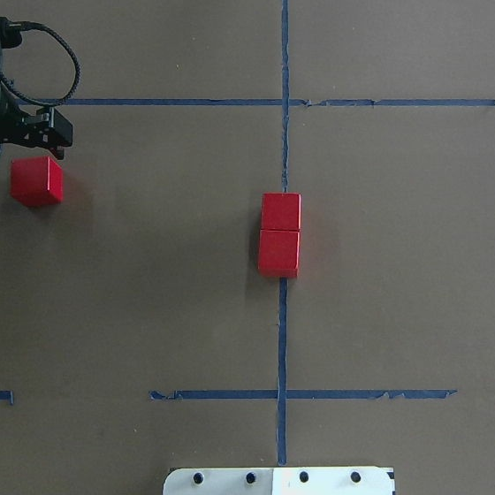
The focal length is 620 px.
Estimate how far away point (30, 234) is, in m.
0.825
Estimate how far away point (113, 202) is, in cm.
84.3
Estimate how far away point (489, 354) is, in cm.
77.6
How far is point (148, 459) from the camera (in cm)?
73.1
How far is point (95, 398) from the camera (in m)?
0.755
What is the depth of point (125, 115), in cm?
88.9
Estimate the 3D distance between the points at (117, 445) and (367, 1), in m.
0.713
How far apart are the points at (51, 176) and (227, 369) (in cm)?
33.9
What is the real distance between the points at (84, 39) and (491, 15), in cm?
62.2
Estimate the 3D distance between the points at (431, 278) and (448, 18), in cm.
40.6
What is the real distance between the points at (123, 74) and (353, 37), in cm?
34.7
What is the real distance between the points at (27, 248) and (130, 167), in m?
0.170
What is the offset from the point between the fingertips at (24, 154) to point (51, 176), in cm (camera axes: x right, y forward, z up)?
2.8, 1.8, -2.8
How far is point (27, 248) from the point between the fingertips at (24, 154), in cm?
12.8
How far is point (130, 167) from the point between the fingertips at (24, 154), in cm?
13.7
